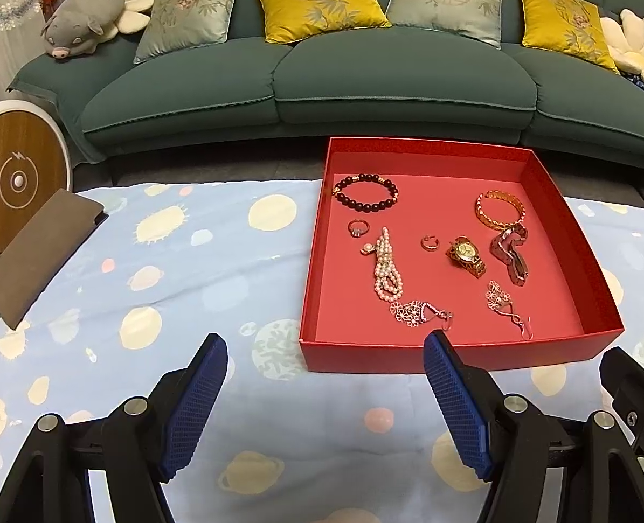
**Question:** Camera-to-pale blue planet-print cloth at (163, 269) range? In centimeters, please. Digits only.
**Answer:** 30.6

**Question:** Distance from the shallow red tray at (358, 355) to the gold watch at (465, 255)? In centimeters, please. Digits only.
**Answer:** 13.9

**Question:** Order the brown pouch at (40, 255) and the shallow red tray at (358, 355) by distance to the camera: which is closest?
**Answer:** shallow red tray

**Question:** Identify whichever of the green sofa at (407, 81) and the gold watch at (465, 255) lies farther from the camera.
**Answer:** green sofa

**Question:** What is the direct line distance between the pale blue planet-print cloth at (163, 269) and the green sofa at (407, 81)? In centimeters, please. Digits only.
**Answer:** 69.9

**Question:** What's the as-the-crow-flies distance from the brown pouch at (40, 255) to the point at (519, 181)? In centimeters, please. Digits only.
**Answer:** 61.3

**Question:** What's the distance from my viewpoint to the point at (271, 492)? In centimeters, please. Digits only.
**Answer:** 17.6

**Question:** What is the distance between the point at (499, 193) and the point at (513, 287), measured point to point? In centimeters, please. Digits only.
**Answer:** 12.5

